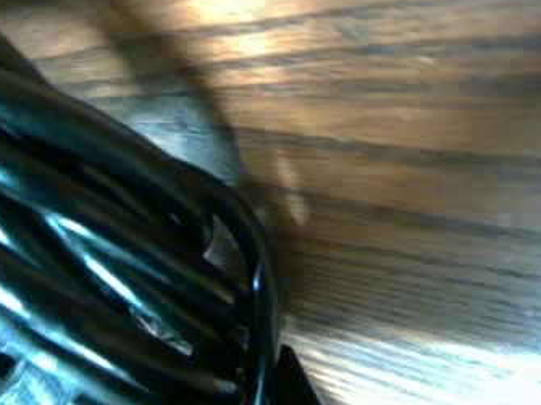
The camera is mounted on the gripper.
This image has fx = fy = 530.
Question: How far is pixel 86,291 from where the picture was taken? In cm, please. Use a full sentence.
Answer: The distance from the camera to pixel 86,291 is 6.9 centimetres.

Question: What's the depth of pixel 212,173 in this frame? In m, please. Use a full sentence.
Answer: Looking through the camera, pixel 212,173 is about 0.078 metres away.

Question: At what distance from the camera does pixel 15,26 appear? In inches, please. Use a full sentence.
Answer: The range from the camera to pixel 15,26 is 3.1 inches.

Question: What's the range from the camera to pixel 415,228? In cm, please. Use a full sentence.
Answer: The range from the camera to pixel 415,228 is 6.3 centimetres.

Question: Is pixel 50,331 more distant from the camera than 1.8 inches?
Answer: Yes

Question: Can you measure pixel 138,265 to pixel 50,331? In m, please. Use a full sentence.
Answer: The distance separating pixel 138,265 and pixel 50,331 is roughly 0.013 metres.

